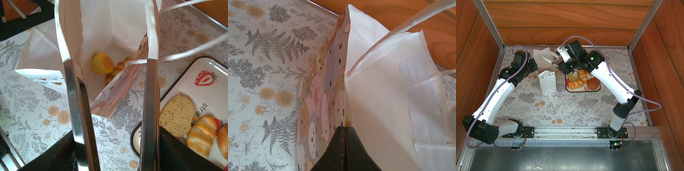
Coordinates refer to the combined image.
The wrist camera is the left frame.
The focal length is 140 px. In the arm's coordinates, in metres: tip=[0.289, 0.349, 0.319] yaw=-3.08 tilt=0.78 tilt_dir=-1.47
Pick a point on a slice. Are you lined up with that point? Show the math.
Slice: at (177, 116)
Spot straight below the gripper: (122, 131)
Gap right in the picture ≈ 0.146 m
Gap up in the picture ≈ 0.037 m
Picture right, in the arm's axes = (cos(yaw), sin(yaw)) = (cos(-3.08), sin(-3.08)) = (-0.998, -0.062)
Picture up, in the arm's axes = (-sin(yaw), cos(yaw)) = (0.062, -0.998)
Move = gap right × picture right + gap up × picture up = 0.146 × (-0.998, -0.062) + 0.037 × (0.062, -0.998) = (-0.143, -0.046) m
New position = tip + move = (0.289, 0.349) + (-0.143, -0.046) = (0.146, 0.303) m
Length of the move = √((-0.143)² + (-0.046)²) = 0.150 m
Lined up (within 0.02 m)? 0.150 ≥ 0.02, so no
